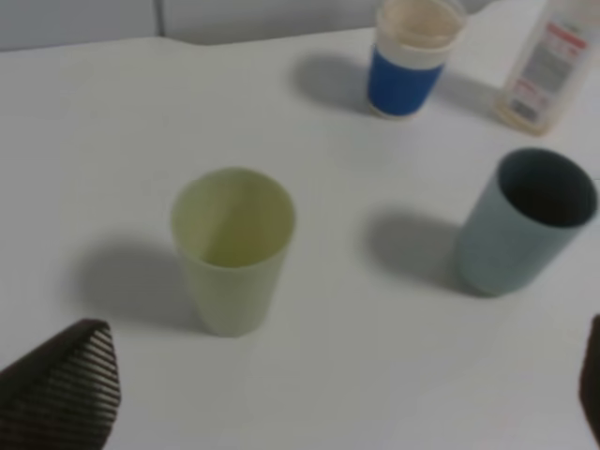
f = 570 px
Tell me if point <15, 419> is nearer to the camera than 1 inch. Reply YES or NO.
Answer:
NO.
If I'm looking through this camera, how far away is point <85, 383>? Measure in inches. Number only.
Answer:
4.3
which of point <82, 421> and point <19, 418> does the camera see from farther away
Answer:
point <82, 421>
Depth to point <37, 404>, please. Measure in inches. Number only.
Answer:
3.7
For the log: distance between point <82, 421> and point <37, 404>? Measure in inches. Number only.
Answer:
0.7
